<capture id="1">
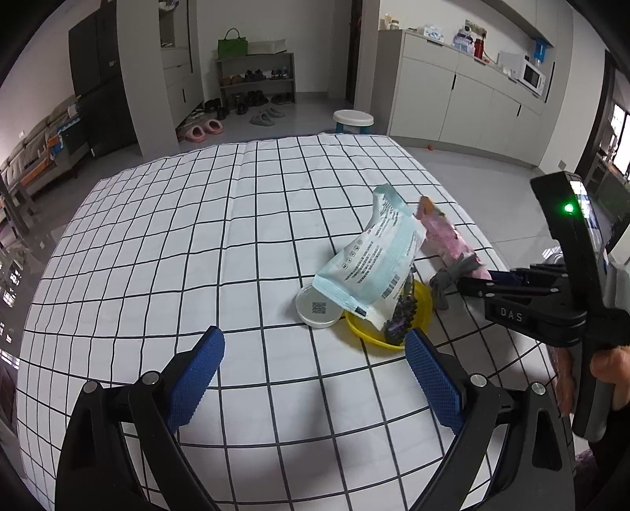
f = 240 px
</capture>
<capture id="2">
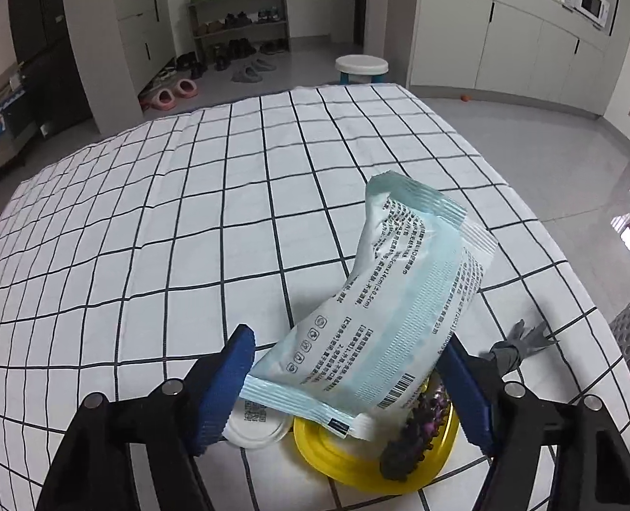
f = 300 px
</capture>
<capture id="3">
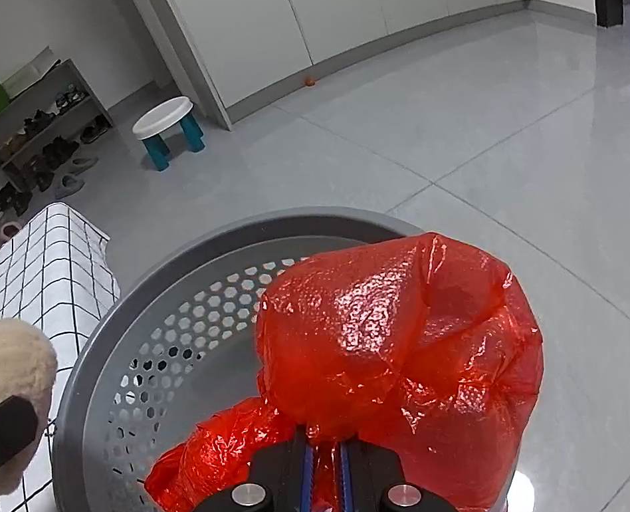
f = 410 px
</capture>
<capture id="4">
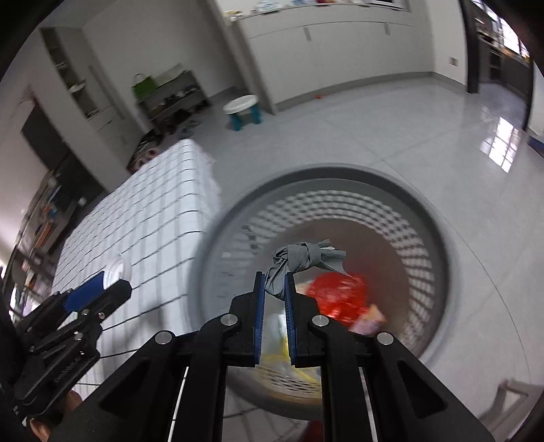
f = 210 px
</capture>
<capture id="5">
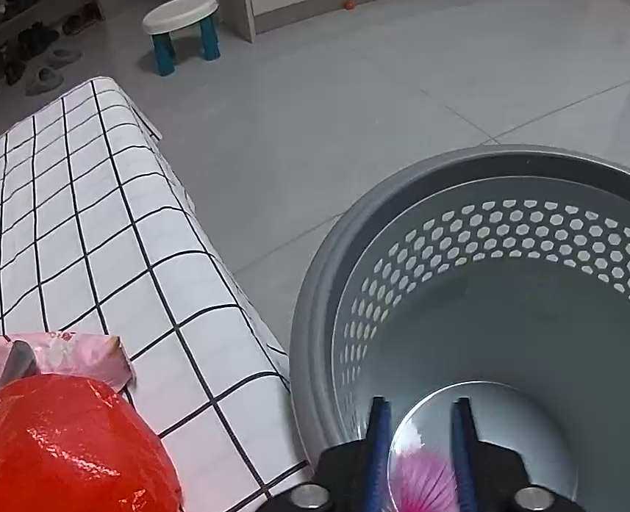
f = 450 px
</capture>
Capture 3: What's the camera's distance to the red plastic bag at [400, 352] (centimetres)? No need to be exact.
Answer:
9 centimetres
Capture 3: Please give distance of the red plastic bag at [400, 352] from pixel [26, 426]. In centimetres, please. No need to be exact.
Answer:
13 centimetres
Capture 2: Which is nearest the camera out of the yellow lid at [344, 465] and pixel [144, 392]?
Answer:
the yellow lid at [344, 465]
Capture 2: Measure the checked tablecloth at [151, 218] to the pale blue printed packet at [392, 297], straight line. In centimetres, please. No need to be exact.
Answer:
21 centimetres
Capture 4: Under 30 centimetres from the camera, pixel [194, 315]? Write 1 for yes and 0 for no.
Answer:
1
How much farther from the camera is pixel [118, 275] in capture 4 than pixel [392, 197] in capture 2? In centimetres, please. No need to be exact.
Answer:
4 centimetres
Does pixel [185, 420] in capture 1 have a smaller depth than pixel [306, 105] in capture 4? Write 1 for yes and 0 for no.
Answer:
1
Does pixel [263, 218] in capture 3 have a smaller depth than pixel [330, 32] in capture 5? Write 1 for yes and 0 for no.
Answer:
1
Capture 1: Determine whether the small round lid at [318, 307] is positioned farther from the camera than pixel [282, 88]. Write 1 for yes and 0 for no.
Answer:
0
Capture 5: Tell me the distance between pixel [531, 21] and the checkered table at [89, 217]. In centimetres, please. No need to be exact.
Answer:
167 centimetres
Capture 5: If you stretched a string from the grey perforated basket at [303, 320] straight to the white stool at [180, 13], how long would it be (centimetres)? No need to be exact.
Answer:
140 centimetres
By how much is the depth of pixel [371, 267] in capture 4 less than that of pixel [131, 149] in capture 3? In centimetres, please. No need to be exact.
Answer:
162 centimetres
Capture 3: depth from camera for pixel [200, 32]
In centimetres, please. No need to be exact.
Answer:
130 centimetres
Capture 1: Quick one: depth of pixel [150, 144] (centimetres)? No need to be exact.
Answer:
138 centimetres
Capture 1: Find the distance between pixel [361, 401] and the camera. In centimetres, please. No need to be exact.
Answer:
15 centimetres
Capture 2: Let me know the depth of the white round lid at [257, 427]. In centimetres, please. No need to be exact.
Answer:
13 centimetres
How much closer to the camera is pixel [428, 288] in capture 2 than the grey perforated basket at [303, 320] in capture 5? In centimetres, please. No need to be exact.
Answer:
9 centimetres
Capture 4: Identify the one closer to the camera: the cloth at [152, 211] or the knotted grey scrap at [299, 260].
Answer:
the knotted grey scrap
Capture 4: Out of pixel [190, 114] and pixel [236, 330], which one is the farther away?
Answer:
pixel [190, 114]
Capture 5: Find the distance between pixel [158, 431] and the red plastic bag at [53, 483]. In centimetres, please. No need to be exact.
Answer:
9 centimetres
